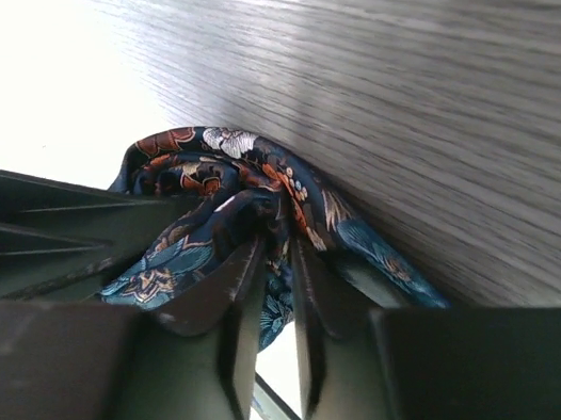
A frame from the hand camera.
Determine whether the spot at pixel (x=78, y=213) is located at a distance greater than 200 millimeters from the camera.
nope

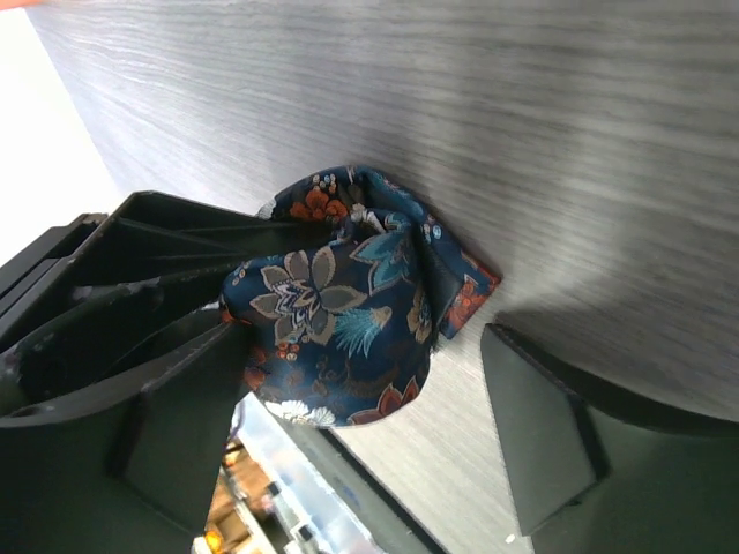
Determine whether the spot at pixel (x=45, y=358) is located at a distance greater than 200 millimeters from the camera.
nope

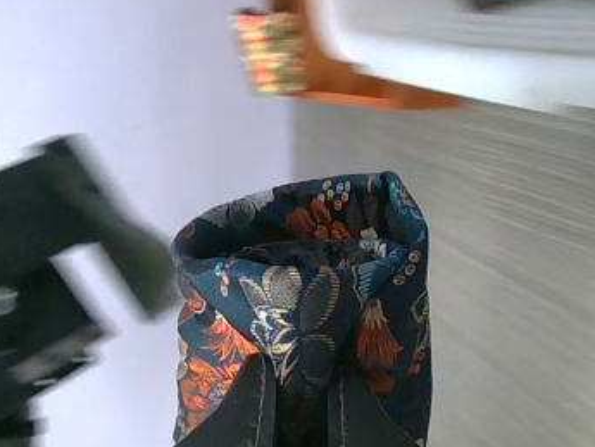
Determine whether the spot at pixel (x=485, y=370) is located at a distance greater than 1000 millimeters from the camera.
nope

